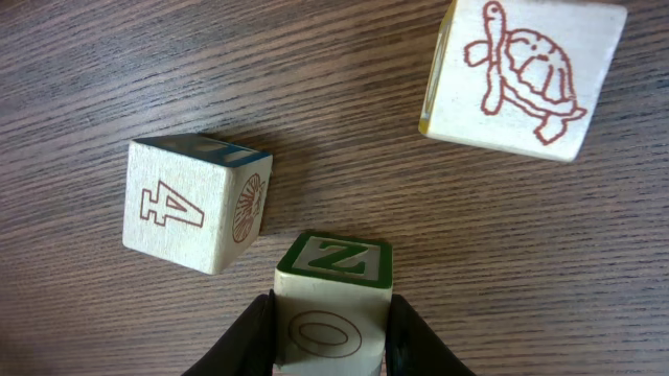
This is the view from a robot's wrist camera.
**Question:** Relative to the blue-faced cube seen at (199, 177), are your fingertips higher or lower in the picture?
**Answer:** Lower.

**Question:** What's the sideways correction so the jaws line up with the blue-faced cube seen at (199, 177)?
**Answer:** Left by 3.2 cm.

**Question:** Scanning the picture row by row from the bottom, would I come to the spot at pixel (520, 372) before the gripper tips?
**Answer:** Yes.

